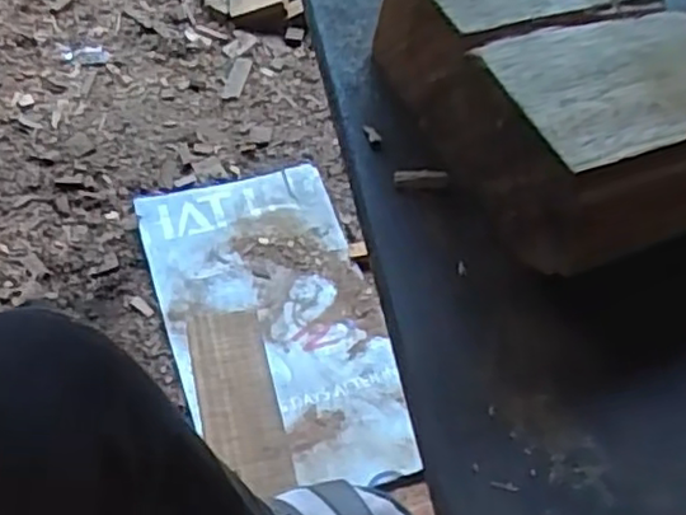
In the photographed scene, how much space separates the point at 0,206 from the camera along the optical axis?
1.29 meters

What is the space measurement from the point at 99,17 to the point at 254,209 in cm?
63.3

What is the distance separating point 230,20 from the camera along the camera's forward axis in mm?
1633

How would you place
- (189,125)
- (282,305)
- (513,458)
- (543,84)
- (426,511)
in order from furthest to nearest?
(189,125)
(282,305)
(426,511)
(543,84)
(513,458)

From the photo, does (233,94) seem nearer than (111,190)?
No

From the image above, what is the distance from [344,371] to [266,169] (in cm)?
40.7

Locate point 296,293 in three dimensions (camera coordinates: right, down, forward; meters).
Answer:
(-0.078, 0.054, 1.267)

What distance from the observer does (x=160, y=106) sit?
1.48 m

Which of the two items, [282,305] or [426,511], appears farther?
[282,305]

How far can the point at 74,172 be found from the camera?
1.35 m

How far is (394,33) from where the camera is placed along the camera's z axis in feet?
0.84

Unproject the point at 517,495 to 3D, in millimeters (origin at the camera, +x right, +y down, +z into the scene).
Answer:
(38, 52, 189)

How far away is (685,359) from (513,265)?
4.6cm

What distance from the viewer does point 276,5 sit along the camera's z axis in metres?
1.61

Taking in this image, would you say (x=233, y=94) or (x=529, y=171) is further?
(x=233, y=94)

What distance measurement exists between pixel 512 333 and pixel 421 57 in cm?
8.9

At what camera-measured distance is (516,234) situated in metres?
0.22

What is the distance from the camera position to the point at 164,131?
1437 mm

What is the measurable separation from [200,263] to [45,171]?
1.142 feet

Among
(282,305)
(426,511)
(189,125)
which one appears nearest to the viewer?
(426,511)

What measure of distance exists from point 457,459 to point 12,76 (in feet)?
5.01

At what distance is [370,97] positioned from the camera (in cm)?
26.0

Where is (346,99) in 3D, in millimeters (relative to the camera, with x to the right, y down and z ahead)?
(0, -51, 256)
